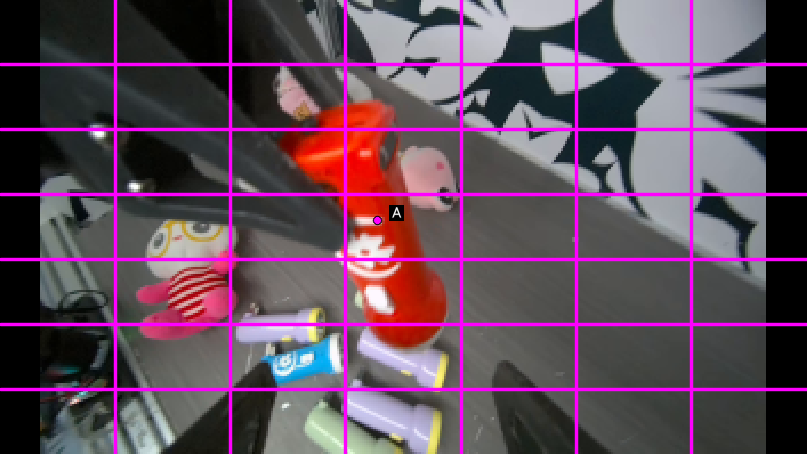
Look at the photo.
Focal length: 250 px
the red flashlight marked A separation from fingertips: 5.5 centimeters
